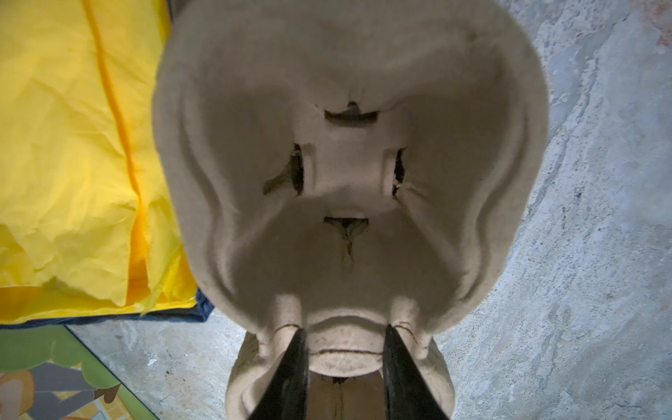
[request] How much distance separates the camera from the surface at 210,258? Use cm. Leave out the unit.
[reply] 7.5
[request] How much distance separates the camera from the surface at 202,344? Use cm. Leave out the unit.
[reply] 19.4
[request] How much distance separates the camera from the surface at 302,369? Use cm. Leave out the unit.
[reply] 7.0
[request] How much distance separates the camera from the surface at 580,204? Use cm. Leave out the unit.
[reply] 15.7
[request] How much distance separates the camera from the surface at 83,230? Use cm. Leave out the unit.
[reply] 10.9
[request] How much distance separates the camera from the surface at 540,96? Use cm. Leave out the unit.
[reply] 6.4
